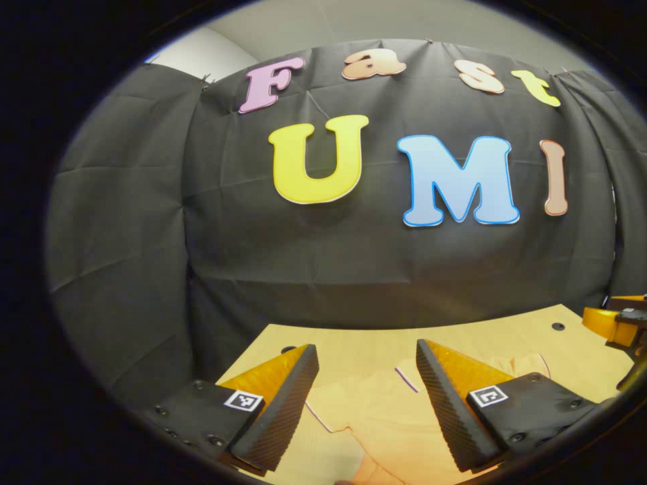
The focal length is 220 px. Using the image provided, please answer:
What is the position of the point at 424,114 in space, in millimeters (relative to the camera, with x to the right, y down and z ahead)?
(341, -543, 597)

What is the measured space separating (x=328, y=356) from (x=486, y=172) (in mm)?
814

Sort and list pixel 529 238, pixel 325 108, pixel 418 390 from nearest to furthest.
pixel 418 390
pixel 529 238
pixel 325 108

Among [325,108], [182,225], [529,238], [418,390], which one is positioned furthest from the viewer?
[182,225]

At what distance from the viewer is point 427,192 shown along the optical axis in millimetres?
597

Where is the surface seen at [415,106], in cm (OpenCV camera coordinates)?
(31.5, -59.4, 60.9)

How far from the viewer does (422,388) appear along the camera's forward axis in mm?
343

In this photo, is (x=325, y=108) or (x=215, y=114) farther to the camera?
(x=215, y=114)

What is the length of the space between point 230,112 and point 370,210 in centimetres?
97.2

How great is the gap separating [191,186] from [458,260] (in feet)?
3.839

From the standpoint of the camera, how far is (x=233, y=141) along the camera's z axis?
838 millimetres

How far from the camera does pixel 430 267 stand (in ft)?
1.947

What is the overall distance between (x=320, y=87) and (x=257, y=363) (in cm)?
123.5

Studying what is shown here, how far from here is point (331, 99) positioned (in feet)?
2.414

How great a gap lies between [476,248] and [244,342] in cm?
101.4

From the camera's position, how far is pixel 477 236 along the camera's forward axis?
539 mm

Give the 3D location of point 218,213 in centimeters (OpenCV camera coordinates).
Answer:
(-44.8, -13.5, 83.0)

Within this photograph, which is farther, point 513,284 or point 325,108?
point 325,108

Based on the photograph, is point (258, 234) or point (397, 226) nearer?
point (397, 226)

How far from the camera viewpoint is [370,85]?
69.6 cm

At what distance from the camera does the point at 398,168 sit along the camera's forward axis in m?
0.644

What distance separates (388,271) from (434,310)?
0.216 meters

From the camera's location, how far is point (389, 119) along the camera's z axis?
656 millimetres
